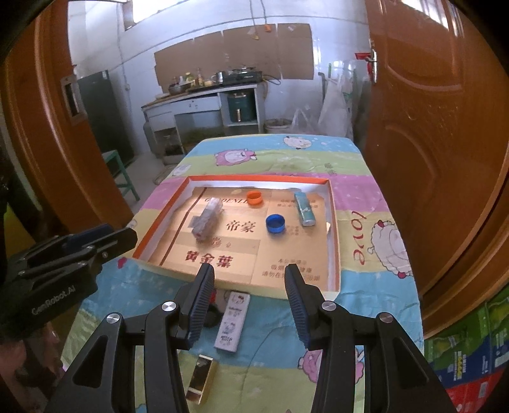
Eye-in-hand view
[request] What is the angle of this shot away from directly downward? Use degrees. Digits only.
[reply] 50
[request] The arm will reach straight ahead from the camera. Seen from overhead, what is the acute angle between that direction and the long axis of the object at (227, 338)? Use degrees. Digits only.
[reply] 16
